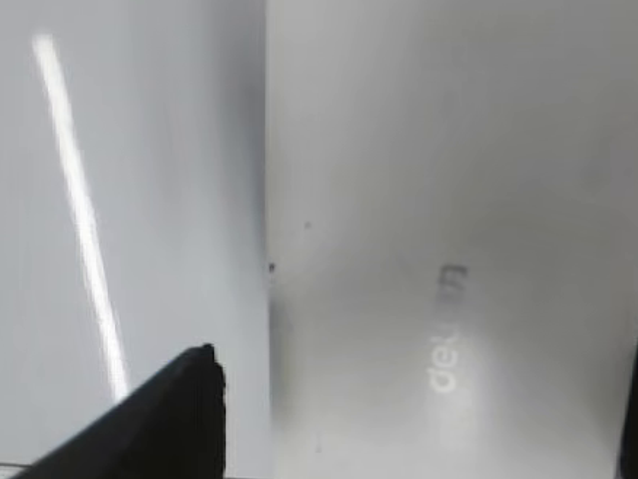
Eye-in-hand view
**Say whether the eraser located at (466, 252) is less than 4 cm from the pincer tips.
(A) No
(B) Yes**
B

